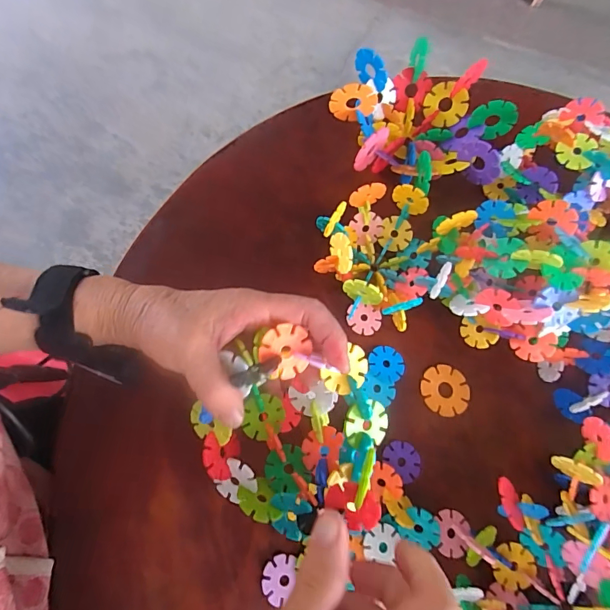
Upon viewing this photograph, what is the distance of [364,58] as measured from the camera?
38.8cm

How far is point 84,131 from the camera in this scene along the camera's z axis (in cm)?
97.2

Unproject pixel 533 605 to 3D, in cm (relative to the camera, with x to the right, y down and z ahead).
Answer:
(16.1, 21.2, 31.2)

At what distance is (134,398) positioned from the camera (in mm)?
321

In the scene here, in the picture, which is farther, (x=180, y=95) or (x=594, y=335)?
(x=180, y=95)

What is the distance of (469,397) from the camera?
14.74 inches

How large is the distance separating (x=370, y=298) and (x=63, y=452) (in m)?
0.26

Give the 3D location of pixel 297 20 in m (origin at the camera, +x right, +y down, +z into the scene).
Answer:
(-0.027, -0.869, 1.190)

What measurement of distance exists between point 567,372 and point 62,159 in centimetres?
107.7

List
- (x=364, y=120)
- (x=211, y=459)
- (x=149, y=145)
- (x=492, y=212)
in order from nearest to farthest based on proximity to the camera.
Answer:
(x=211, y=459)
(x=492, y=212)
(x=364, y=120)
(x=149, y=145)

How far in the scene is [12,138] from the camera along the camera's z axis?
93.4 centimetres

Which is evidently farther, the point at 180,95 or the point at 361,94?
the point at 180,95

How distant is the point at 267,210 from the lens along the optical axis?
40.6cm

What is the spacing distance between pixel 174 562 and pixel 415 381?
9.32 inches

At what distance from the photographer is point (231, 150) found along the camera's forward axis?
41.4cm

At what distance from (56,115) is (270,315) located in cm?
107.0

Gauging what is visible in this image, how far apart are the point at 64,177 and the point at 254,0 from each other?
0.80 meters

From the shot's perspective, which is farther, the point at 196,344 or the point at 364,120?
the point at 364,120

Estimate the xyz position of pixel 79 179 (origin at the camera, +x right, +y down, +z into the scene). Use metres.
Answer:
(-0.542, -0.303, 0.933)

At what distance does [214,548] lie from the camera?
1.010ft

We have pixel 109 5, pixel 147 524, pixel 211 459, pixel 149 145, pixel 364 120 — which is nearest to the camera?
pixel 211 459

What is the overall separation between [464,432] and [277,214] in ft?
0.86

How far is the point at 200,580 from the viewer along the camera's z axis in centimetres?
30.2
